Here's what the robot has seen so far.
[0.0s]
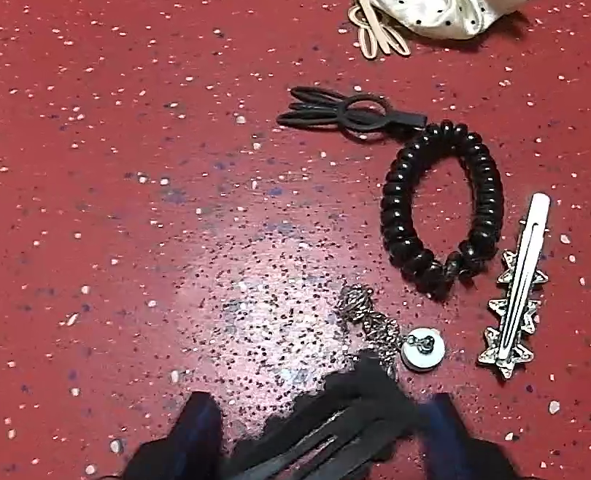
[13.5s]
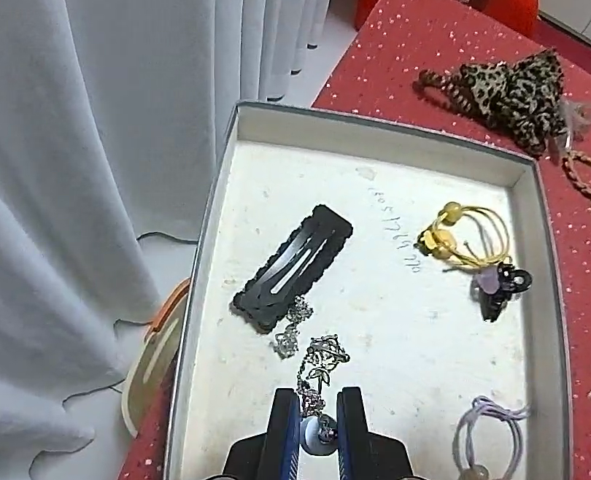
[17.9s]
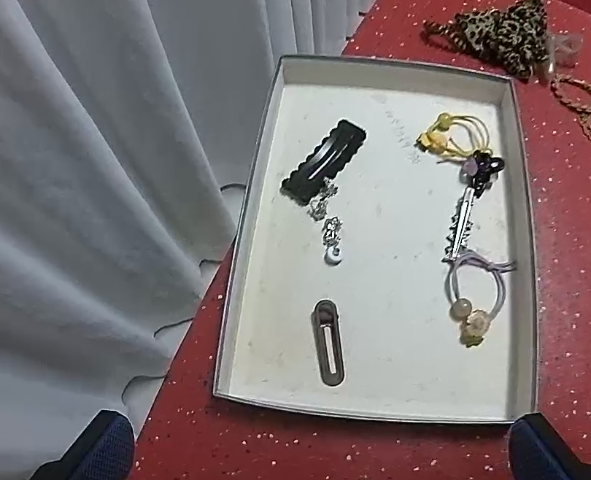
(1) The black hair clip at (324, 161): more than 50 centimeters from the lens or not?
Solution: No.
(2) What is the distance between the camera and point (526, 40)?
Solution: Approx. 38.2 centimeters.
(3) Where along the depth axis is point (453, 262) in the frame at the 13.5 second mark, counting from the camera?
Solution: Approx. 27.2 centimeters.
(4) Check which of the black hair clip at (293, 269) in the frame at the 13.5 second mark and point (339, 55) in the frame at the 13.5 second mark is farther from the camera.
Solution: Point (339, 55) in the frame at the 13.5 second mark.
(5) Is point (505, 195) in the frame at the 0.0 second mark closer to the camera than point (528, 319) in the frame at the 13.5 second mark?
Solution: Yes.
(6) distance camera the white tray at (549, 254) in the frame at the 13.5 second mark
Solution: Approx. 25.3 centimeters.
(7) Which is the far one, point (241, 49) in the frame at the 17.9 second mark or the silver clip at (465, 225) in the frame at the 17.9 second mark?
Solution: Point (241, 49) in the frame at the 17.9 second mark.
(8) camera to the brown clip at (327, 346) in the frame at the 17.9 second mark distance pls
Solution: Approx. 30.5 centimeters.
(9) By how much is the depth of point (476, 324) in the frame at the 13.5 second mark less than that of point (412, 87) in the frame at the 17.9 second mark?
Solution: 13.0 centimeters.
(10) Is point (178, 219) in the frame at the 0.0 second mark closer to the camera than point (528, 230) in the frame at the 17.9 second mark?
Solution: Yes.
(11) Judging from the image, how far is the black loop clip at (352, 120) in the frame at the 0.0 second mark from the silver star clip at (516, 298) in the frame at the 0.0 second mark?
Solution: Approx. 8.7 centimeters.
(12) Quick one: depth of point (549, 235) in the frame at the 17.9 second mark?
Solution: Approx. 32.8 centimeters.
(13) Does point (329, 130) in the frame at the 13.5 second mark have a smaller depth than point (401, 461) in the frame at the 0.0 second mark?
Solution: No.
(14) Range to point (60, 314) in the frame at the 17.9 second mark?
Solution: Approx. 48.6 centimeters.
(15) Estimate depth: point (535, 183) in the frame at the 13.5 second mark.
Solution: Approx. 28.1 centimeters.
